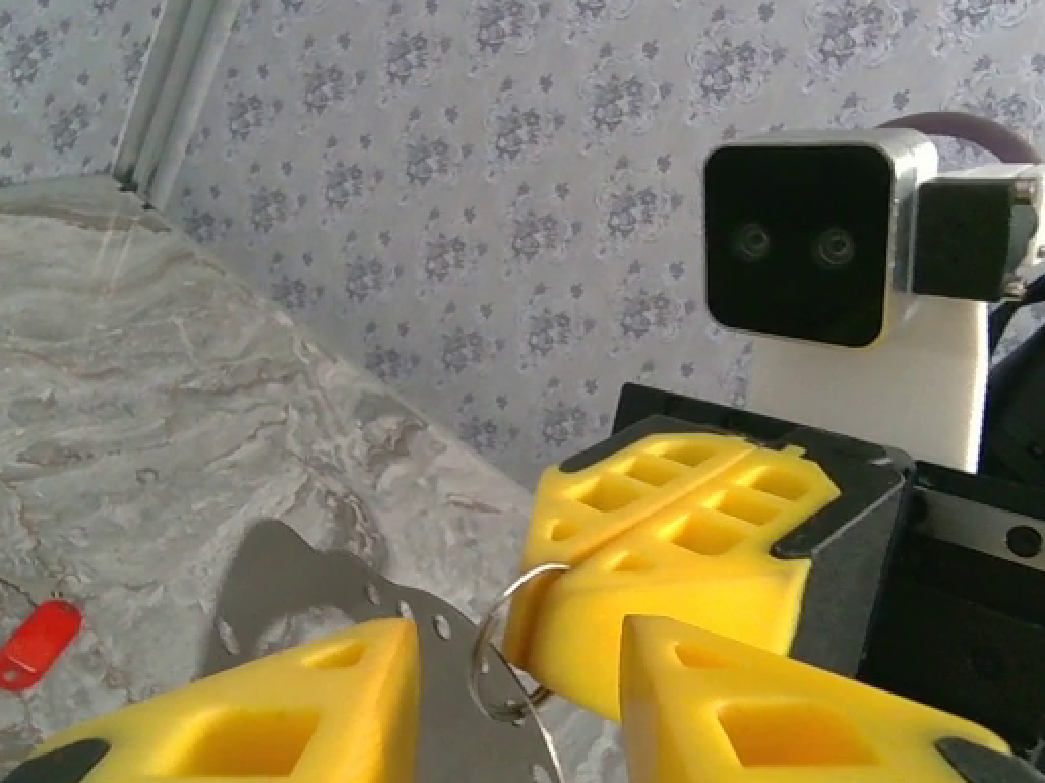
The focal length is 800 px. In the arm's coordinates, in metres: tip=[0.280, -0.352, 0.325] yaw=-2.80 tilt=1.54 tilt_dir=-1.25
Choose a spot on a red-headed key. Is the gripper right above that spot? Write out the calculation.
Red-headed key: at (35, 643)
Spot straight below the gripper: below the image
Gap right in the image ≈ -0.092 m
Gap up in the image ≈ 0.195 m
Image right, in the arm's axes = (cos(yaw), sin(yaw)) = (cos(-2.80), sin(-2.80)) = (-0.942, -0.335)
Image up, in the arm's axes = (-sin(yaw), cos(yaw)) = (0.335, -0.942)
Move = gap right · image right + gap up · image up = -0.092 · (-0.942, -0.335) + 0.195 · (0.335, -0.942) = (0.152, -0.153) m
Target = tip + move = (0.280, -0.352) + (0.152, -0.153) = (0.432, -0.505) m
Length of the move = √(0.152² + (-0.153)²) = 0.216 m
Lined up (within 0.02 m)? 0.216 ≥ 0.02, so no
